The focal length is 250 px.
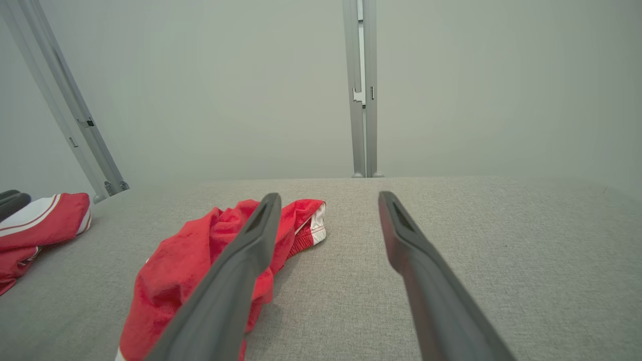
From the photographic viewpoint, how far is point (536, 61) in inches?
23.22

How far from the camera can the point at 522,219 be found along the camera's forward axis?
0.328 metres

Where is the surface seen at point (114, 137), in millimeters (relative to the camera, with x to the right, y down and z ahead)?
(-795, -163, 931)

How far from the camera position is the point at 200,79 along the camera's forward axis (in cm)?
77.0

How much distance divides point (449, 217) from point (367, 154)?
46.3 cm

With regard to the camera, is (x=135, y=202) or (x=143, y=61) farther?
(x=143, y=61)

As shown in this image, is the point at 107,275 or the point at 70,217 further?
the point at 70,217

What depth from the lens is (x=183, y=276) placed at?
0.189 meters

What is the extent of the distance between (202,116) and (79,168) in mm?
483

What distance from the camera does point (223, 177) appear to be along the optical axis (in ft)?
3.018

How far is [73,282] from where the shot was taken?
320 millimetres

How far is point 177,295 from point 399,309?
19.6cm

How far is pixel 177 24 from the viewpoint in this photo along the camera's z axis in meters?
0.707

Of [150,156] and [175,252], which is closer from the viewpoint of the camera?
[175,252]

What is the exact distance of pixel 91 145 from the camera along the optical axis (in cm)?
91.1

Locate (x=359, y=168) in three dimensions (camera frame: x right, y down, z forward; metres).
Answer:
(0.125, -0.036, 0.813)

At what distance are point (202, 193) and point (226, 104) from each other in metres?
0.394
